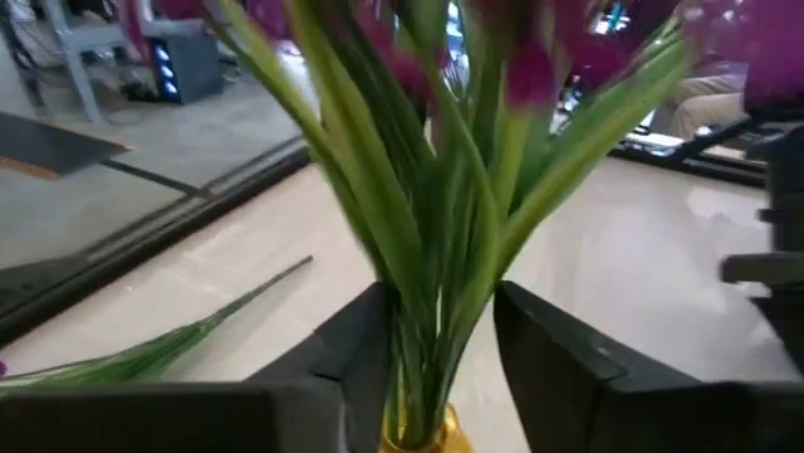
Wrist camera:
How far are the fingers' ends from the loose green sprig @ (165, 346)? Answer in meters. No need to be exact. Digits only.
0.27
